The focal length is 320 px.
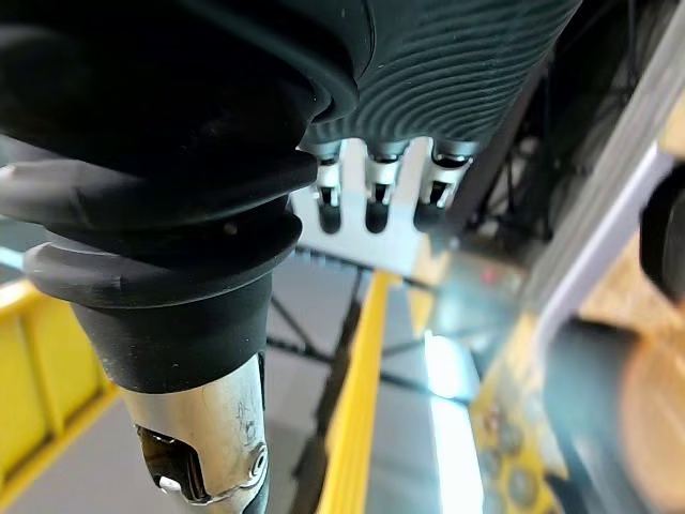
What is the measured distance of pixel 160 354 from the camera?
65 mm

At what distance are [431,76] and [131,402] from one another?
0.317ft

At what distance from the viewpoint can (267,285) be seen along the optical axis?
0.073 metres

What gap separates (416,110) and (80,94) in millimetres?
68

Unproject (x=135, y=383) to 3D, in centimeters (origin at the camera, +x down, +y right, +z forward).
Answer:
(2.4, -4.2, 6.7)

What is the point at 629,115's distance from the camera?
3.446 ft

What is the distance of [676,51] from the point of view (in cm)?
90.7

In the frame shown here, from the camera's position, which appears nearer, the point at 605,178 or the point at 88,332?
the point at 88,332

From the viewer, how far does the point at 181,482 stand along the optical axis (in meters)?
0.077

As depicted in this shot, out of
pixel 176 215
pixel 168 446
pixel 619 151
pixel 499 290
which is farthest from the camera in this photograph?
pixel 499 290

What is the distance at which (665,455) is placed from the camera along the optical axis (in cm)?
20.4

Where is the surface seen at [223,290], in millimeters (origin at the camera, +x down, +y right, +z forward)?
(4, -21, 59)

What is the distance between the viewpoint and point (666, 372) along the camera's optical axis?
22.4 centimetres

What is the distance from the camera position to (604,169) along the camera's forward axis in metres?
1.102

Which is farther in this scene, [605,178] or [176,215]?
[605,178]

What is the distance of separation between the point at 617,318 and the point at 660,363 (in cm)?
6.1

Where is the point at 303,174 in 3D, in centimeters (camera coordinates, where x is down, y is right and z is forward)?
(-1.9, -0.7, 6.5)

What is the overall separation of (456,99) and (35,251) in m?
0.094

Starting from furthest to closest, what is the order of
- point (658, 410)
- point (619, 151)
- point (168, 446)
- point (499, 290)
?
point (499, 290)
point (619, 151)
point (658, 410)
point (168, 446)

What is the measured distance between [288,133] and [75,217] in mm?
37

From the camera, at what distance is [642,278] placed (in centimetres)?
27.1

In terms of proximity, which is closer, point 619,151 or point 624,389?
point 624,389

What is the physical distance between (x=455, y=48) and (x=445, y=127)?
26 mm
